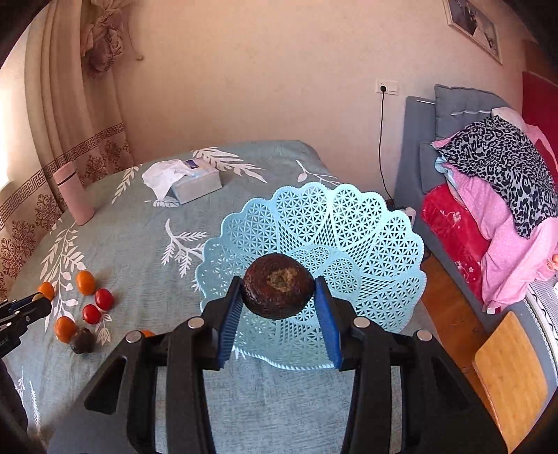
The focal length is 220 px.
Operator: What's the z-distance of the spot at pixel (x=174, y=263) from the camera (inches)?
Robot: 10.8 in.
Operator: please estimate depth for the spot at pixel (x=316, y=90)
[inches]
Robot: 38.7 in.
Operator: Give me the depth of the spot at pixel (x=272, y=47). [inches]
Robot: 31.7 in.
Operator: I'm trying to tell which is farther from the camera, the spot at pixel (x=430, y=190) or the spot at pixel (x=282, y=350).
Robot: The spot at pixel (x=430, y=190).
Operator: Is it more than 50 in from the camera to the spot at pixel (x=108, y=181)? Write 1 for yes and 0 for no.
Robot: 0
